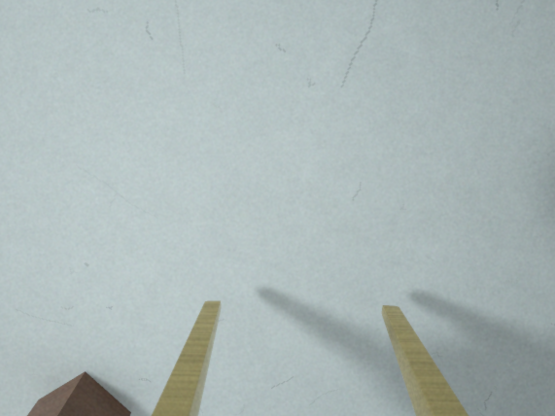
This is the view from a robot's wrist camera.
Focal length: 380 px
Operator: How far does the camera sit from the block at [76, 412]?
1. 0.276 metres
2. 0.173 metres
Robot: 2.
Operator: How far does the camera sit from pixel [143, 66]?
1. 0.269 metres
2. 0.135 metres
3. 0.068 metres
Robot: 2.
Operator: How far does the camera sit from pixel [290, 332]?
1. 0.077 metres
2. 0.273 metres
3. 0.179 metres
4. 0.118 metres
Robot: 3.
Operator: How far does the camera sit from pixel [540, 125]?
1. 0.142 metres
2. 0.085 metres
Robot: 1.
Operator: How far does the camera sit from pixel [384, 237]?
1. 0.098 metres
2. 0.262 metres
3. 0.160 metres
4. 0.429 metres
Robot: 3.
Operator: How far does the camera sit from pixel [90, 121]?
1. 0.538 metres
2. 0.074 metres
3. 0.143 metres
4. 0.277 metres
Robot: 3.
